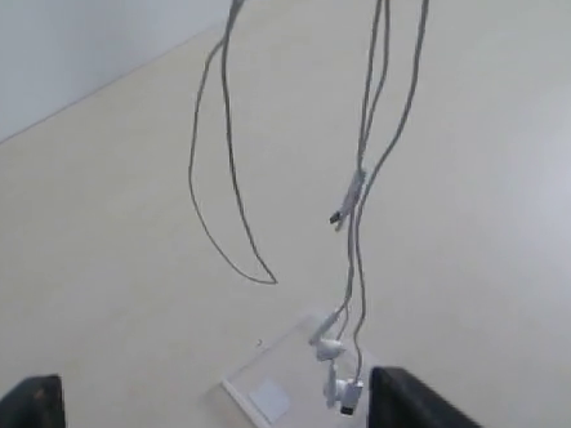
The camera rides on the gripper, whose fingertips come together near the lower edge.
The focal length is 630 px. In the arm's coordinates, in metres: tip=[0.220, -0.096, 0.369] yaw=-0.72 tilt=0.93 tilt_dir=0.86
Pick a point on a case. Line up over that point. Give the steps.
Case: pixel (298, 366)
Spot straight below the gripper: below the image
Gap right in the image ≈ 0.072 m
Gap up in the image ≈ 0.173 m
Image right, in the arm's axes = (cos(yaw), sin(yaw)) = (cos(-0.72), sin(-0.72)) = (0.752, -0.659)
Image up, in the arm's axes = (-sin(yaw), cos(yaw)) = (0.659, 0.752)
Move = gap right * image right + gap up * image up = 0.072 * (0.752, -0.659) + 0.173 * (0.659, 0.752) = (0.168, 0.083) m
New position = tip + move = (0.220, -0.096) + (0.168, 0.083) = (0.388, -0.013) m
Distance to move = sqrt(0.168^2 + 0.083^2) = 0.187 m
Lined up before the move (within 0.02 m)? 0.187 >= 0.02, so no
